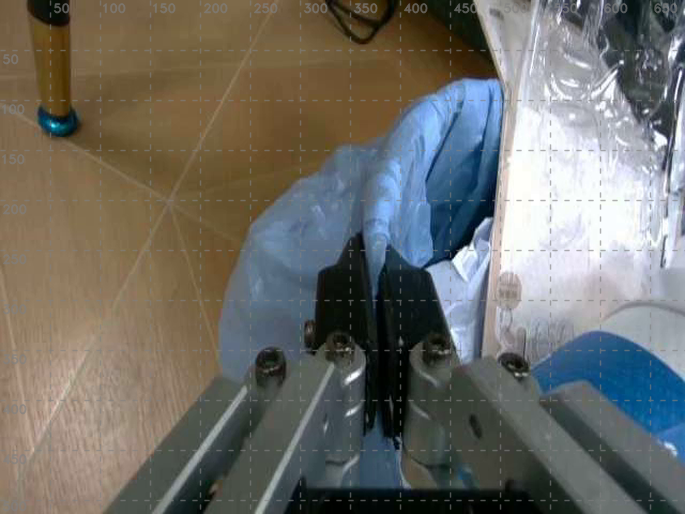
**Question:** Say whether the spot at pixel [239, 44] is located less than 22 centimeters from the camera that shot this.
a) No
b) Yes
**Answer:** a

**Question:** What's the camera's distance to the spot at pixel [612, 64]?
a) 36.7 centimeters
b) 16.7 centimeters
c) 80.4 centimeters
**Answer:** b

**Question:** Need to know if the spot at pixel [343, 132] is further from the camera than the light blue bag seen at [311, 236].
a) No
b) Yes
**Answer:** b

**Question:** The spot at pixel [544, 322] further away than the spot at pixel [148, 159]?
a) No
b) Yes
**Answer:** a

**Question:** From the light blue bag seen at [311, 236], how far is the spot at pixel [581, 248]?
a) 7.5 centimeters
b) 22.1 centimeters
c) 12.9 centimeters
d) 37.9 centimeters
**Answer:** c

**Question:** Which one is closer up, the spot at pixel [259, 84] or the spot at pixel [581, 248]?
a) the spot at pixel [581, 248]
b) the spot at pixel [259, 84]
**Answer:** a

